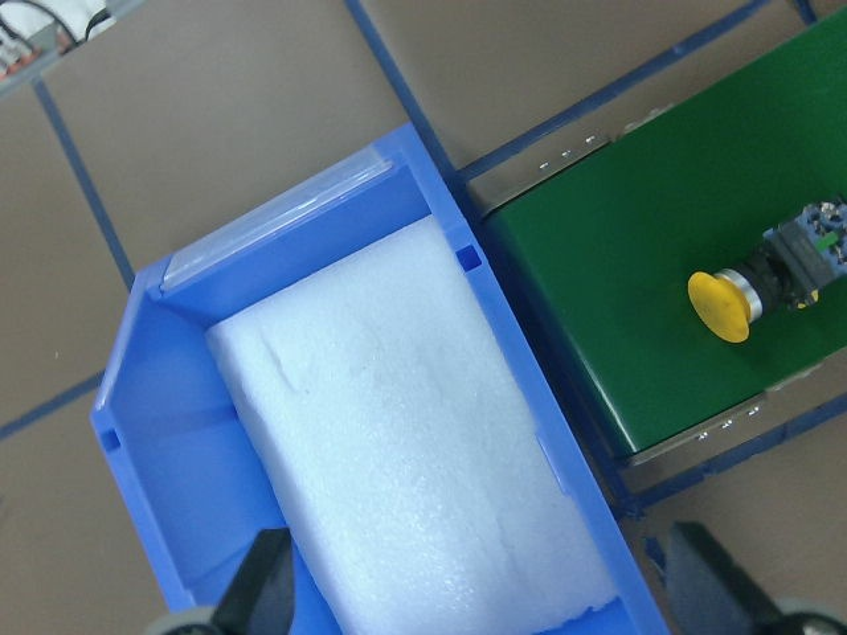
Q1. Fingertips to the yellow button located at column 719, row 300: how far? (Unit: centimeters) Roughly is fine. Return JSON.
A1. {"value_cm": 20}

